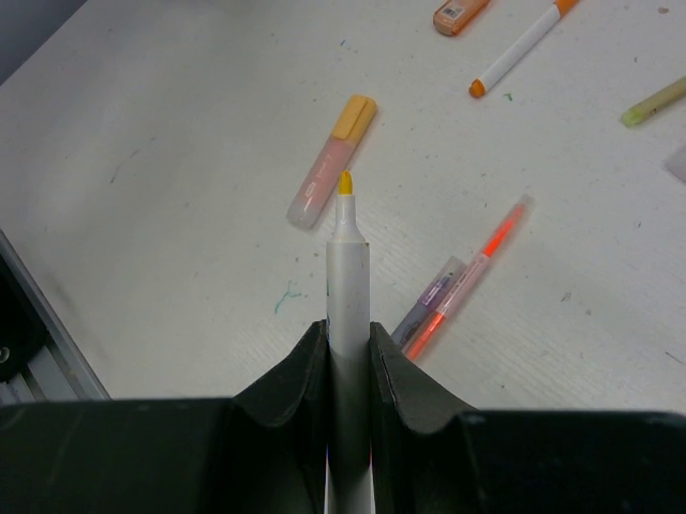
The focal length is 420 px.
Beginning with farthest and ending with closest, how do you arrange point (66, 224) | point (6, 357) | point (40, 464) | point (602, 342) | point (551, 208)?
1. point (66, 224)
2. point (6, 357)
3. point (551, 208)
4. point (602, 342)
5. point (40, 464)

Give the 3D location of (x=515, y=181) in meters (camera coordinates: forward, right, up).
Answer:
(0.293, 0.114, 0.057)

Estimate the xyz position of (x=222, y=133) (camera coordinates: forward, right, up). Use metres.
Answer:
(0.381, -0.117, 0.119)

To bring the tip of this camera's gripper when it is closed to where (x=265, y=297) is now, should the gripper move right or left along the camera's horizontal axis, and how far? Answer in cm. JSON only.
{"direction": "left", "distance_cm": 6.3}

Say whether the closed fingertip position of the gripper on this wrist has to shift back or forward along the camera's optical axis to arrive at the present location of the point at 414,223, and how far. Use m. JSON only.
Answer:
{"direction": "forward", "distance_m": 0.153}

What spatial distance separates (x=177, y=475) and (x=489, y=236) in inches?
10.93

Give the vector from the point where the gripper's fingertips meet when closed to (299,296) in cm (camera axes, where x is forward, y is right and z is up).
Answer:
(15.8, -3.6, -0.6)

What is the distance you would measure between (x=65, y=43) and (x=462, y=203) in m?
0.516

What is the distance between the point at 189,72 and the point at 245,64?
0.214 feet

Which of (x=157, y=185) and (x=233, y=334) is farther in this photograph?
(x=157, y=185)

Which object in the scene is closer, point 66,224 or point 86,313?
point 86,313

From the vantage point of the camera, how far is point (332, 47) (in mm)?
380

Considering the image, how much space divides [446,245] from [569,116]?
0.130 metres

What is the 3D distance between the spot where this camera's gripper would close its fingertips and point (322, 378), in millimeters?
54

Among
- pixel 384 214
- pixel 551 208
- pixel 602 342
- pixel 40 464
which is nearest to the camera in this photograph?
pixel 40 464

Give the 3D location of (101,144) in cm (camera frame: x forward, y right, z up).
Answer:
(42.2, -25.3, 12.1)

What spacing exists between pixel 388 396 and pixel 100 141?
1.494 feet

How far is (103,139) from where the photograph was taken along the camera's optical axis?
42.3cm

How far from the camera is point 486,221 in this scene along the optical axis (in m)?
0.289

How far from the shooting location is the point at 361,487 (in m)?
0.117

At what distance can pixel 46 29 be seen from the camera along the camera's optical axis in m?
0.536

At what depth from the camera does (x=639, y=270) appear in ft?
0.830

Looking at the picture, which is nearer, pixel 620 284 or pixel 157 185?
pixel 620 284

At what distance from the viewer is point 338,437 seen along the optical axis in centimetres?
11.6

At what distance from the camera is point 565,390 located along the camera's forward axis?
0.243 meters

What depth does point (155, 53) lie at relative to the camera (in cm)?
44.6

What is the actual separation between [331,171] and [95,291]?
0.229 meters
